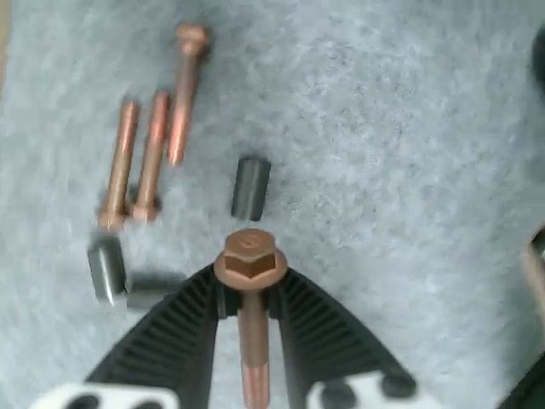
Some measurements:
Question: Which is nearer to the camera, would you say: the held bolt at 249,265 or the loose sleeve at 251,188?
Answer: The held bolt.

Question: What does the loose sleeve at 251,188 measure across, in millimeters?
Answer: 18 mm.

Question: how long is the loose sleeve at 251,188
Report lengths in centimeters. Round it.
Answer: 4 cm.

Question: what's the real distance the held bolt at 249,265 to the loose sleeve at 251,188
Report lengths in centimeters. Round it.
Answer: 11 cm.

